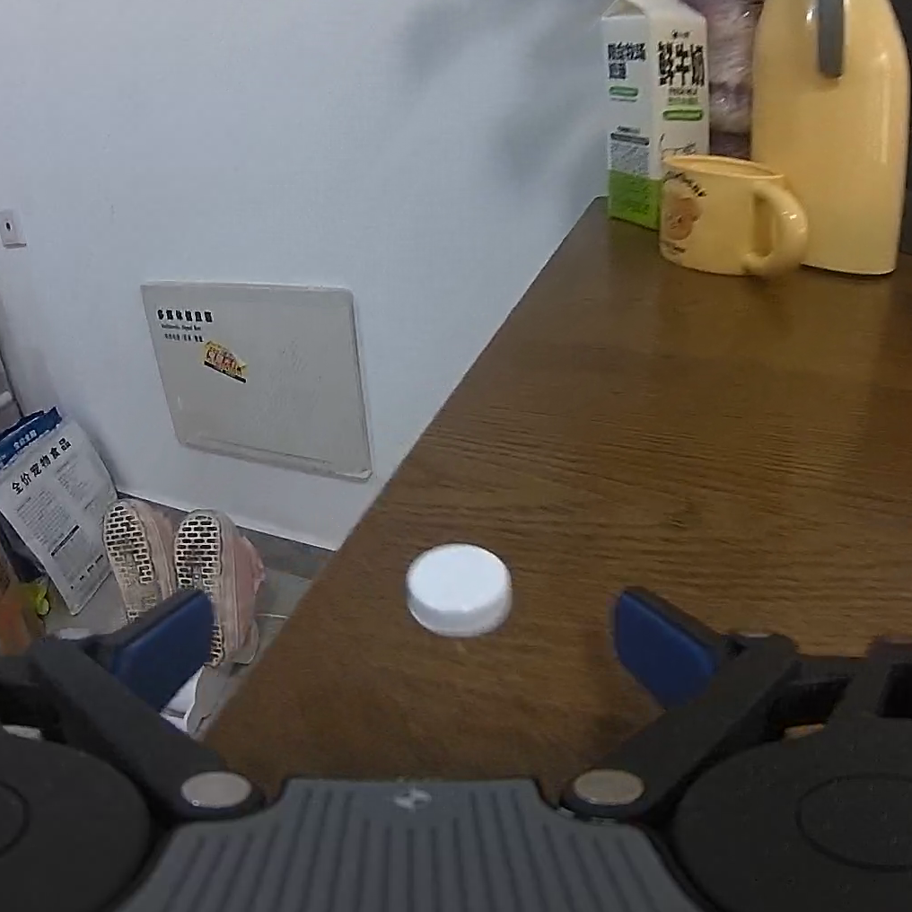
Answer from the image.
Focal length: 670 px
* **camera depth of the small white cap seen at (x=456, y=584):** 19.1 centimetres
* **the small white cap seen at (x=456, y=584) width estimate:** 3.0 centimetres
